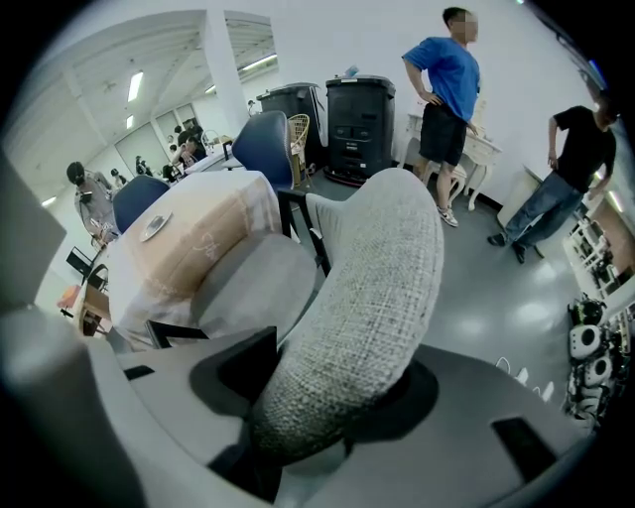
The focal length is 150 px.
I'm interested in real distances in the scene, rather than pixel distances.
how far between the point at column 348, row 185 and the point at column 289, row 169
Close to 99.0 centimetres.
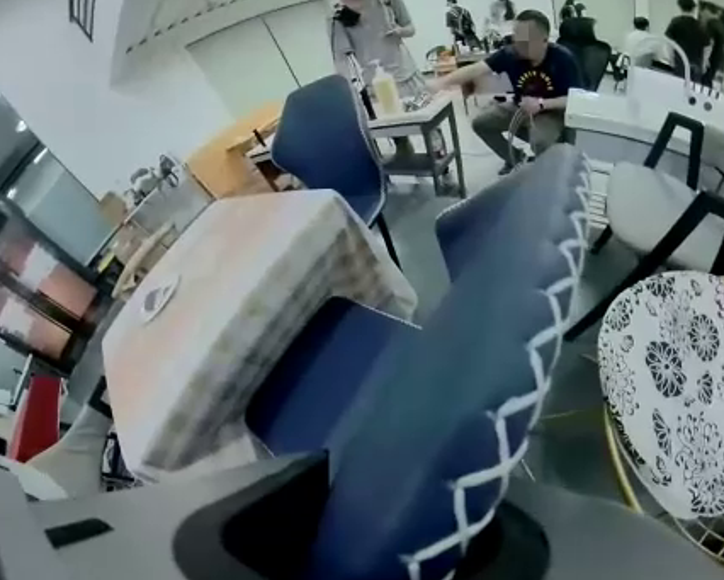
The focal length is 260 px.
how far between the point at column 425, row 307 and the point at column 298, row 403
Close to 69.2 centimetres.
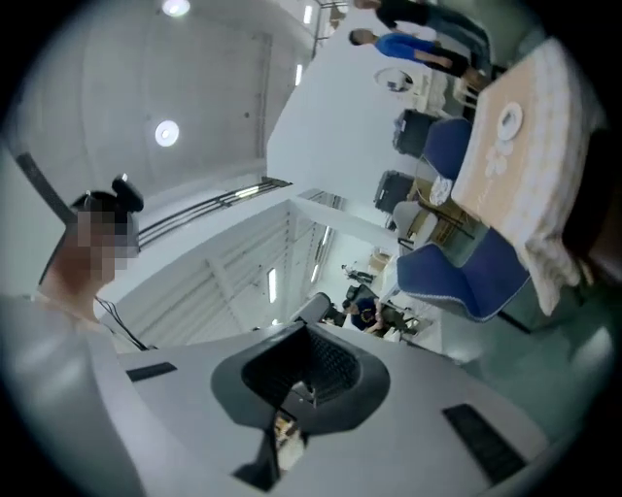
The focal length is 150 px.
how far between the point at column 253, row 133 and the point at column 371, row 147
Close to 443.7 centimetres.
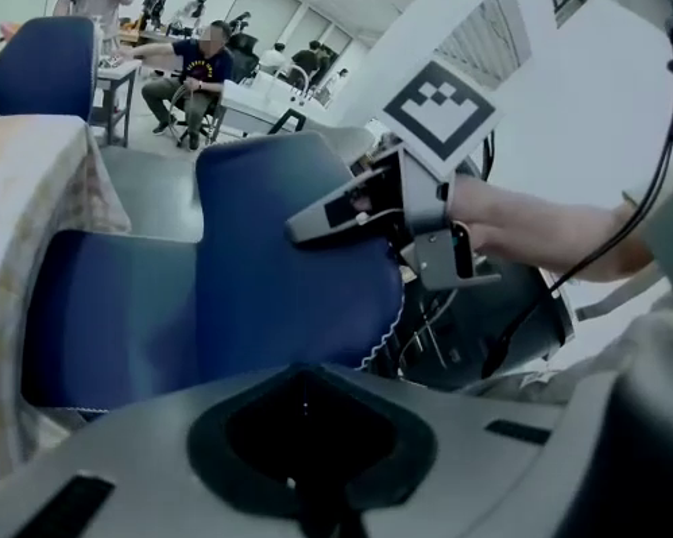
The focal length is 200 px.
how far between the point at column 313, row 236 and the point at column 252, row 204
Close to 12.7 centimetres.
